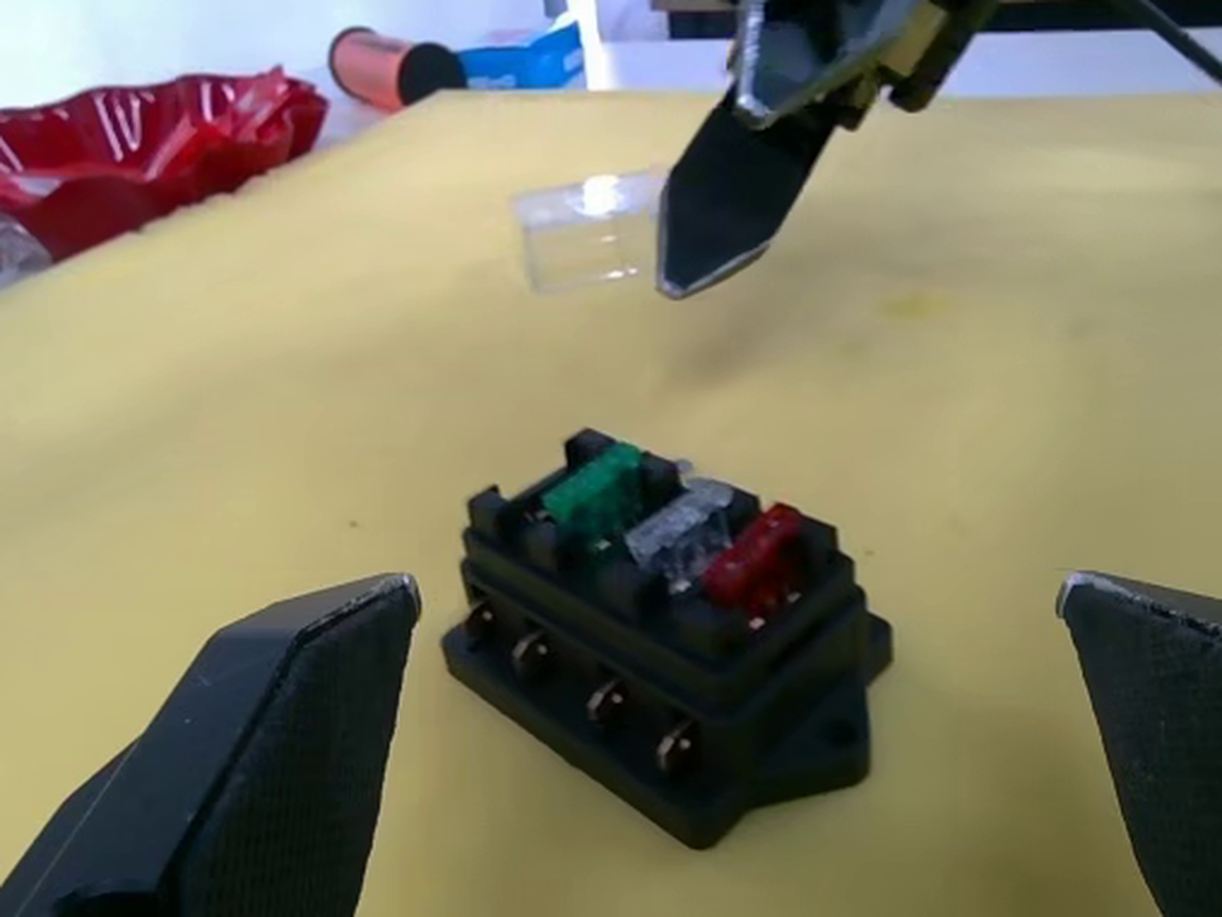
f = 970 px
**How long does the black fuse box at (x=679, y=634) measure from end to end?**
2.8in

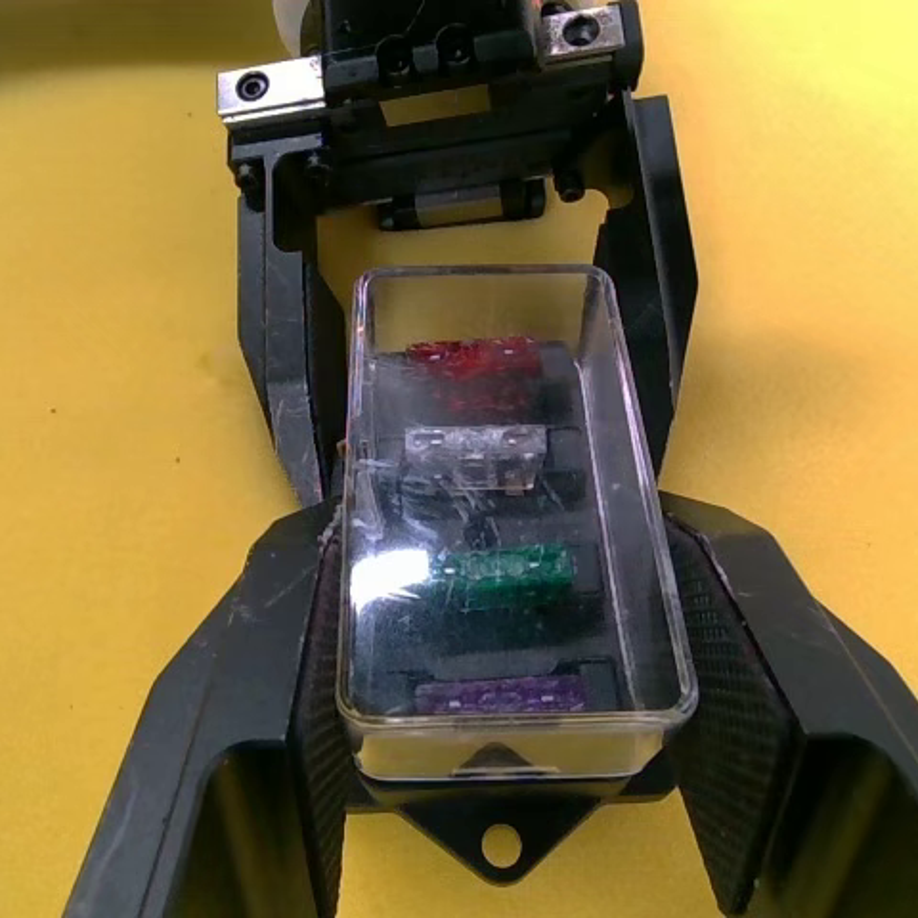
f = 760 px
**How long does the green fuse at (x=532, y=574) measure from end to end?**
0.7in

